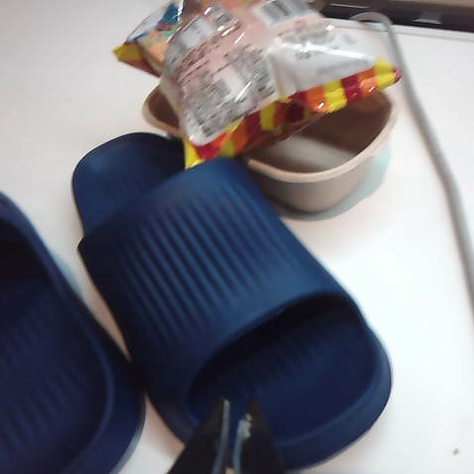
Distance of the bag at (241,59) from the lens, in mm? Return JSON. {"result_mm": 253}
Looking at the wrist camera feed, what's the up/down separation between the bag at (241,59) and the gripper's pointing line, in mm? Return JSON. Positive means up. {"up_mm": 34}
